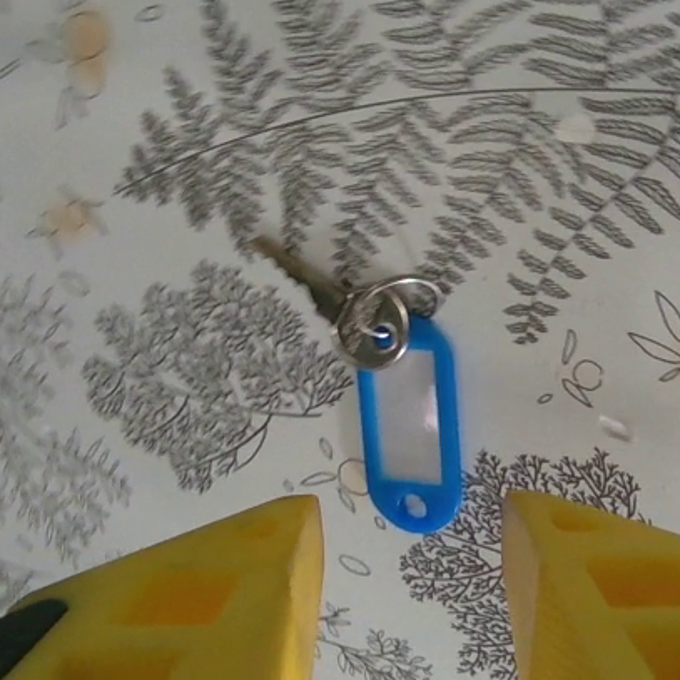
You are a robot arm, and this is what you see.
Q1. If the hand keeps moving straight where it points, how far until the fingertips are level with the blue plastic-tagged key near (405, 428)? Report lengths in centimeters.
A1. 4.5 cm

Q2. Q: lateral offset of the blue plastic-tagged key near (405, 428) from the end effector's fingertips. Report lengths in centimeters.
A2. Left: 0.1 cm

